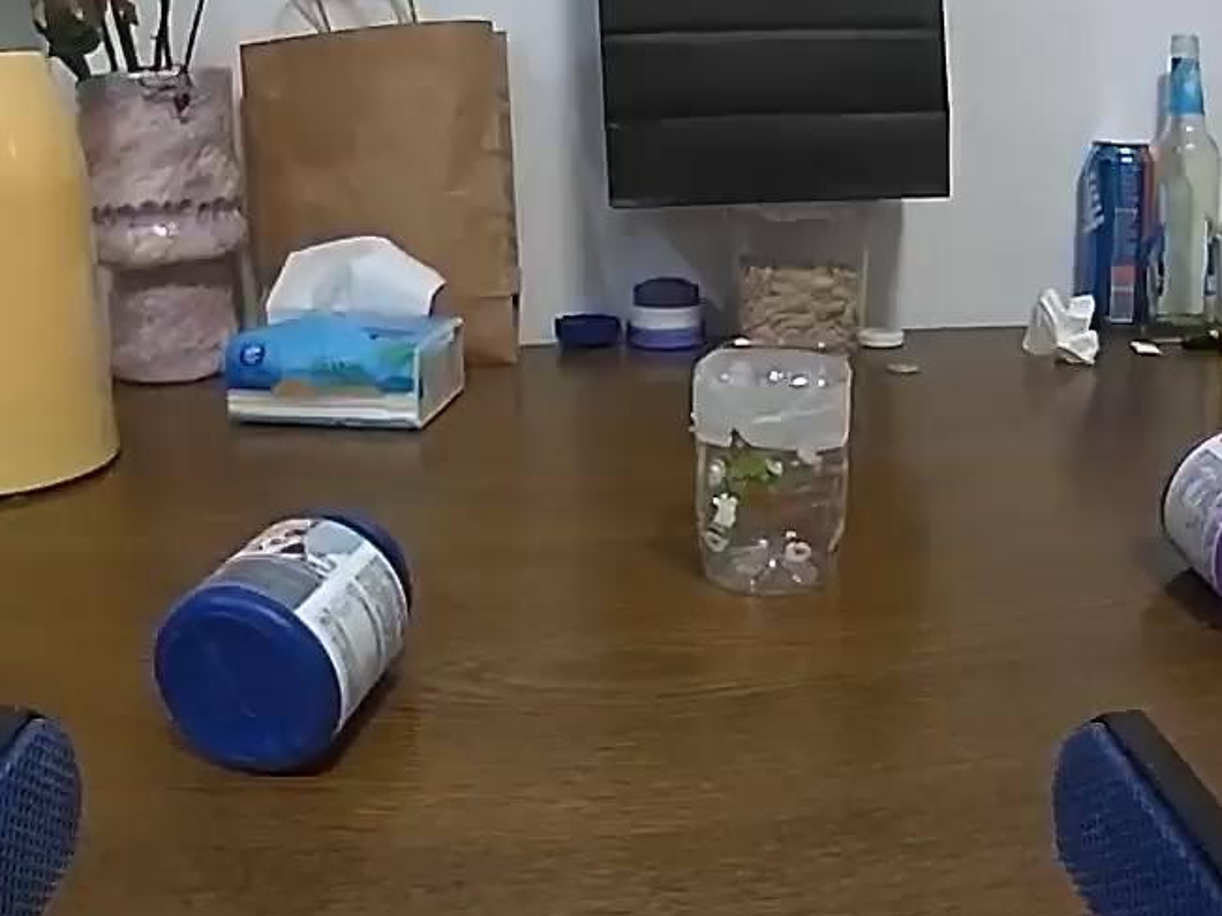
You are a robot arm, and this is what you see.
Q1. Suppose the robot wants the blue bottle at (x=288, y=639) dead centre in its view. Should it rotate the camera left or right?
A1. left

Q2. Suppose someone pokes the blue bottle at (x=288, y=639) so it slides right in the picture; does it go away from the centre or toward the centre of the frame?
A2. toward the centre

